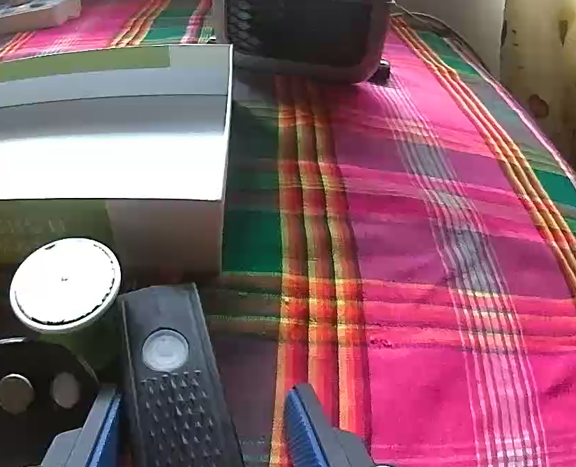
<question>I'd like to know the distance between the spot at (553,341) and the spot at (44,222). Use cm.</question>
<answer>20.5 centimeters</answer>
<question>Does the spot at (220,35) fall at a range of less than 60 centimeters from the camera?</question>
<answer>yes</answer>
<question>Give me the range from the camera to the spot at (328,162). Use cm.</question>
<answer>21.7 centimeters</answer>
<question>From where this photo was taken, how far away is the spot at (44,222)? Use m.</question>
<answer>0.130 meters</answer>
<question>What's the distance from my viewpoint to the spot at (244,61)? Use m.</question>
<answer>0.278 meters</answer>
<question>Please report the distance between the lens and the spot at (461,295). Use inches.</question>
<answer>6.5 inches</answer>
